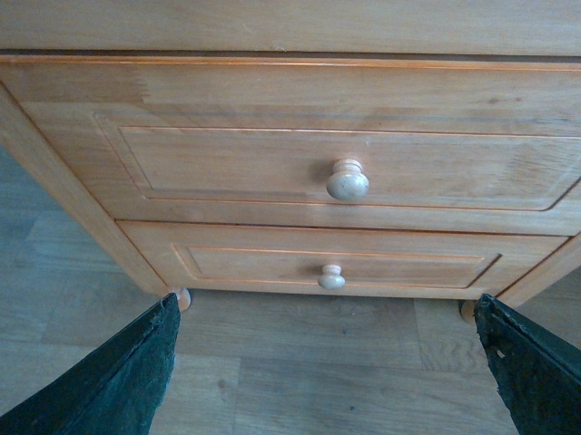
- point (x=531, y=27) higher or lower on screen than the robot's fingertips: Higher
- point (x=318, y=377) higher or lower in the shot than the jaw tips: Lower
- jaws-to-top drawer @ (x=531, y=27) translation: Right by 9.2 centimetres; up by 6.5 centimetres; forward by 9.4 centimetres
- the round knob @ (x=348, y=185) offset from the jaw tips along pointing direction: 11.6 centimetres
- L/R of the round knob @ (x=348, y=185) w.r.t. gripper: Right
